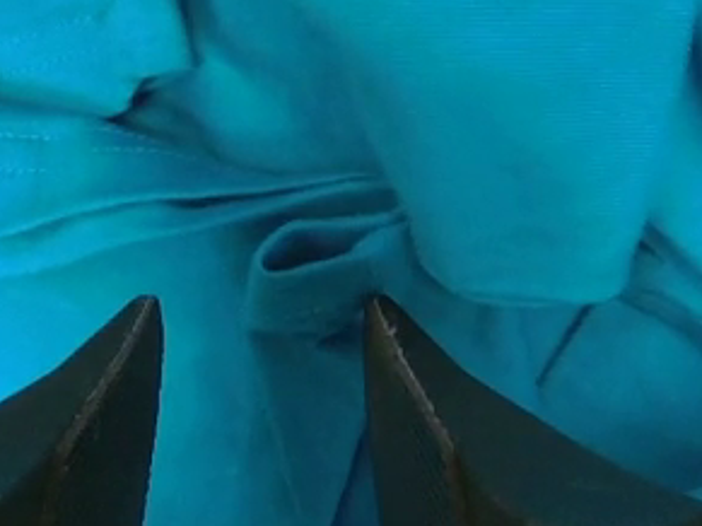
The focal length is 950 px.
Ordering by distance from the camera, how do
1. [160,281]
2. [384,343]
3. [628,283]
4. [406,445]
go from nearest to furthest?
[406,445] → [384,343] → [628,283] → [160,281]

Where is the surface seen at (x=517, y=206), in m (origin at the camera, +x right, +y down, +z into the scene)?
(0.022, -0.008, 0.128)

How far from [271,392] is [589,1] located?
0.283 ft

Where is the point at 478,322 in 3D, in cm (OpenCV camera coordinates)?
(2.0, 0.9, 15.5)

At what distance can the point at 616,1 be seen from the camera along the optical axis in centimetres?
11.5

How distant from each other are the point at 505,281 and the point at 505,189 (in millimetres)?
16

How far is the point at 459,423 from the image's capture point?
95 millimetres

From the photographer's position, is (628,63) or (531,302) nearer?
(628,63)

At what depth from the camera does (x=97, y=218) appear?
162 millimetres

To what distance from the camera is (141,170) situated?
16.1cm

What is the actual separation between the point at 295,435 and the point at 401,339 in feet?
0.16

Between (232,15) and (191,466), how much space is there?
0.08m

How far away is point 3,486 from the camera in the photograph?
75 mm

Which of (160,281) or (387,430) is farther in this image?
(160,281)

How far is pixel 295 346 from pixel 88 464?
0.248 feet

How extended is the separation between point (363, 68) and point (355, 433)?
7.4 centimetres

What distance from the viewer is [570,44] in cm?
11.5

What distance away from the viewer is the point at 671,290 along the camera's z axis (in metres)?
0.14

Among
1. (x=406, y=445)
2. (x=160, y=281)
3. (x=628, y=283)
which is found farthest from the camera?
(x=160, y=281)

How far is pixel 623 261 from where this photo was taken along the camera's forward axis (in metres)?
0.13

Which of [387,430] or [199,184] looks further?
[199,184]

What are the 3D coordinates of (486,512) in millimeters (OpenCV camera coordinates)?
(10, 18, 73)

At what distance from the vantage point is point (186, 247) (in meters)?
0.16
